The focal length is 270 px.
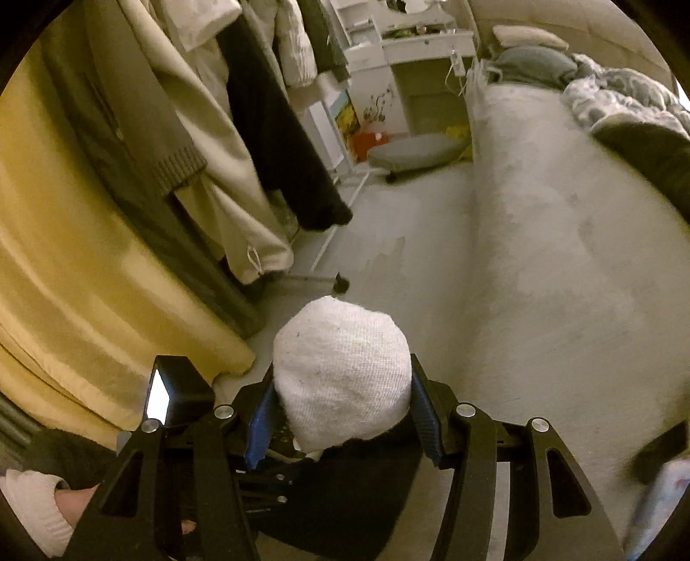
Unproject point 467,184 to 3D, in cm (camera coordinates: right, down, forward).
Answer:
(51.4, -44.2, 96.1)

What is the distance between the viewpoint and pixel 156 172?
263 millimetres

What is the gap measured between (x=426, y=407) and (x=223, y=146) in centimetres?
46.4

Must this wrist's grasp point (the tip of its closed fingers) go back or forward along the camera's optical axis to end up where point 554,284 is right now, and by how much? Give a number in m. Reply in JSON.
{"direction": "forward", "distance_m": 0.024}

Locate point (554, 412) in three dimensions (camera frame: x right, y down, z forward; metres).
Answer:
(0.119, 0.069, 0.103)

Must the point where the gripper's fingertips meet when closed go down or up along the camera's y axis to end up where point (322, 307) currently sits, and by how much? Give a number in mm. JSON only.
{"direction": "up", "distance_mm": 30}

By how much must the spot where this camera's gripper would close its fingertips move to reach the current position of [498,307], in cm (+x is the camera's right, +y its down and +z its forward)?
(12.0, -2.3, 5.5)

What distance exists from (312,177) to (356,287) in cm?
40.3

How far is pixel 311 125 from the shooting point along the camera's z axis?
3.511 ft

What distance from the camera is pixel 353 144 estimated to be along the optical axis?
134.3 centimetres

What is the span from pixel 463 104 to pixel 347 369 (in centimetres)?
164.4

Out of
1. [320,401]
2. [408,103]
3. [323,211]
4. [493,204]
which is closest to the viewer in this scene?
[320,401]

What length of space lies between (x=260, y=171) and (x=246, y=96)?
0.516 feet

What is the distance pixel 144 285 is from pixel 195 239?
17.8cm

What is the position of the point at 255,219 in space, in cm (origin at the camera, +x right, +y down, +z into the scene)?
(-17.2, -13.7, 48.0)

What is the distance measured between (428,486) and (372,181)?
1.254 meters

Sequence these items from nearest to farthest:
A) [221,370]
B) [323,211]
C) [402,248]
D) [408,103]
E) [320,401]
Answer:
[320,401] < [323,211] < [221,370] < [402,248] < [408,103]

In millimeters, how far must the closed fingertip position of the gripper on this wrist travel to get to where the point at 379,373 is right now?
45

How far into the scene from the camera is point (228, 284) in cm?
67.9

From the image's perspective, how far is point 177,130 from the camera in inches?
10.10

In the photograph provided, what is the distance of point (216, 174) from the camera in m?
0.380

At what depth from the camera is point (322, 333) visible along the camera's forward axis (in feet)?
0.292

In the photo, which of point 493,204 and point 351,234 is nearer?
point 493,204

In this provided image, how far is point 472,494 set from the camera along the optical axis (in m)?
0.041

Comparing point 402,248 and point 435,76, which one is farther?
point 435,76

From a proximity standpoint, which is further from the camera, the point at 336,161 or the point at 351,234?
the point at 336,161

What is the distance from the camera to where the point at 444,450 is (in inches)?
2.41
